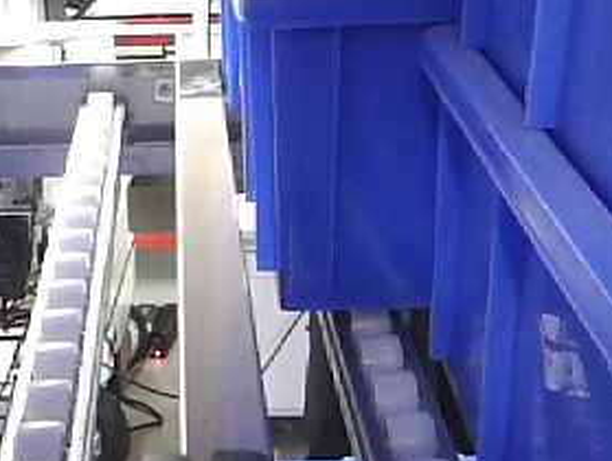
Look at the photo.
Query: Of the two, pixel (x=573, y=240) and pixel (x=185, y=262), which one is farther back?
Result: Pixel (x=185, y=262)
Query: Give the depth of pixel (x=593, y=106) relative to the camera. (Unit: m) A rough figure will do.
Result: 0.35 m
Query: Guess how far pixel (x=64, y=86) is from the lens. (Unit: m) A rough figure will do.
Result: 0.97 m
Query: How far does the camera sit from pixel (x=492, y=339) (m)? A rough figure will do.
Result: 0.42 m
